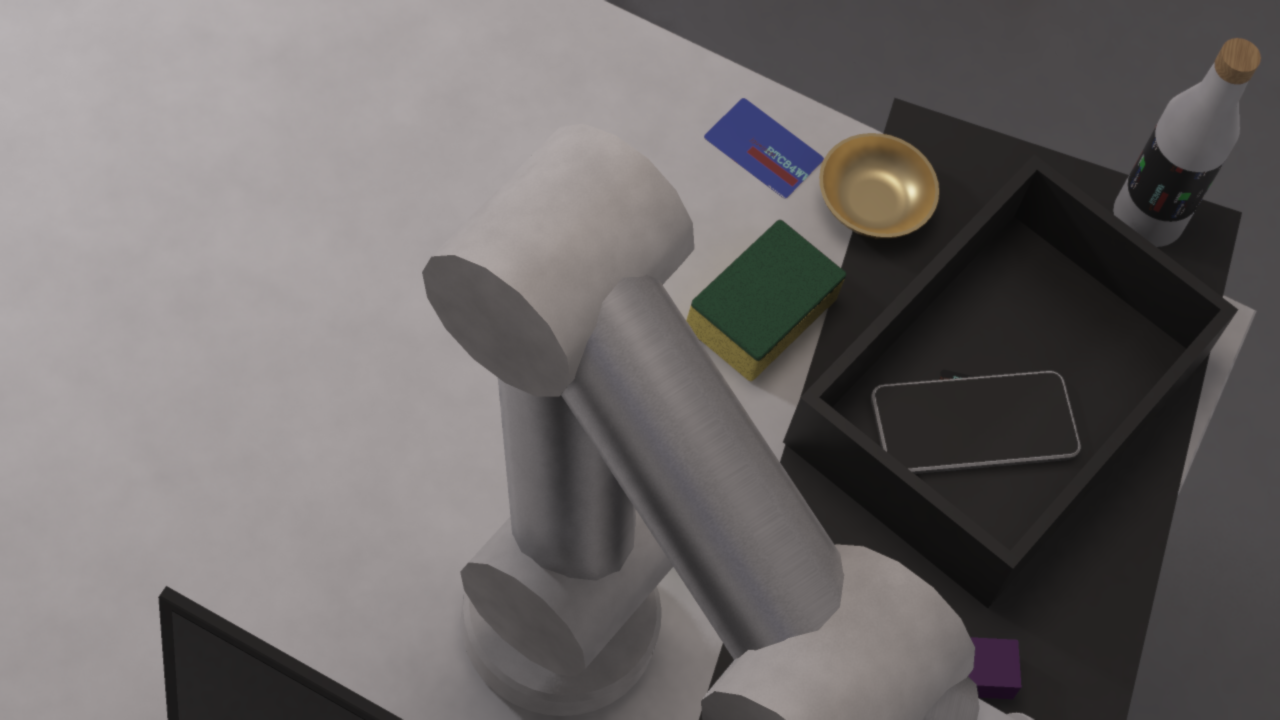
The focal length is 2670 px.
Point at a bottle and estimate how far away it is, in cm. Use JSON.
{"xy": [1187, 148], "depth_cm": 204.9}
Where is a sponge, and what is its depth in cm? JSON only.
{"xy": [765, 299], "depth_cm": 205.3}
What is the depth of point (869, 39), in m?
3.282
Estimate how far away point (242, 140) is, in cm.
210.8
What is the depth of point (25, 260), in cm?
203.3
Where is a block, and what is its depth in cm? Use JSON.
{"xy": [996, 668], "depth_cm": 195.0}
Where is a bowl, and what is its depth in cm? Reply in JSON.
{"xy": [878, 185], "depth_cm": 216.0}
